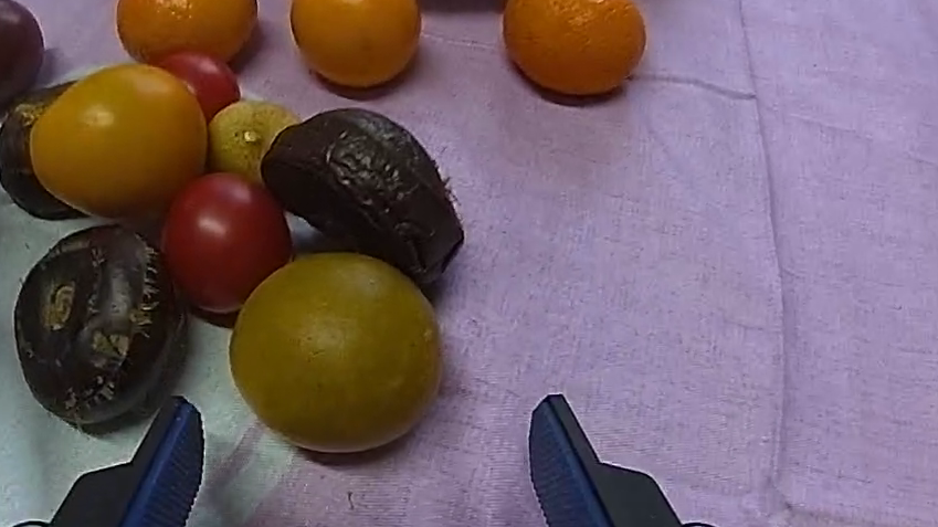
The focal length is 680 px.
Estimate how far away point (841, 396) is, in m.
0.132
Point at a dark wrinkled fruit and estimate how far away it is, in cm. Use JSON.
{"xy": [349, 169], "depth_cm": 13.5}
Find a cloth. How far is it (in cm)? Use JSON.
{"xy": [852, 274], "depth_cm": 15.3}
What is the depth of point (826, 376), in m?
0.136
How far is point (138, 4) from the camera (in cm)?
18.8
